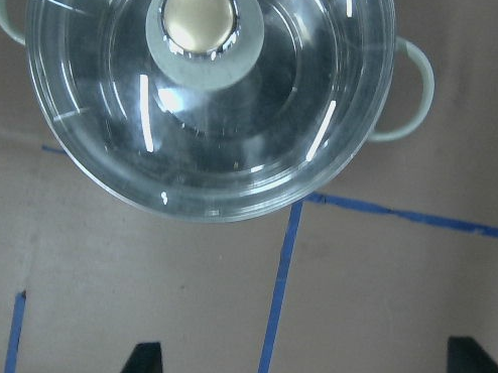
The lid at (212, 74): how far in front of the fingers, along the direction the hand points? [centimeters] Round it. Estimated 13 cm.
how far left-right is the lid at (212, 74) relative to the hand
[centimeters] Round it. It comes to 4 cm to the left.
